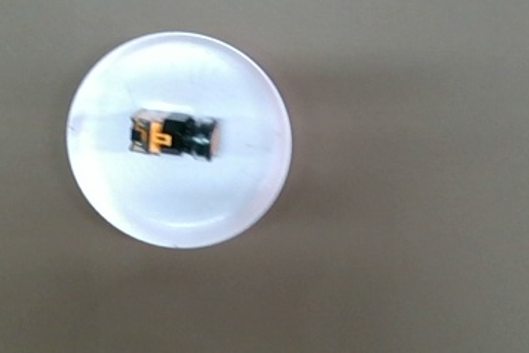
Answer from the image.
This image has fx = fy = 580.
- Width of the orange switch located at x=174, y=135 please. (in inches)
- roughly 1.3 in
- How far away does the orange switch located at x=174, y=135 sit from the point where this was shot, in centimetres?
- Somewhere near 45.4 cm.
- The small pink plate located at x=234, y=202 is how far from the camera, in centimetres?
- It's roughly 50.8 cm from the lens.
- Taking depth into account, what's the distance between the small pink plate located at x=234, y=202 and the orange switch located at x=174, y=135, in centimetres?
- It's about 9.1 cm.
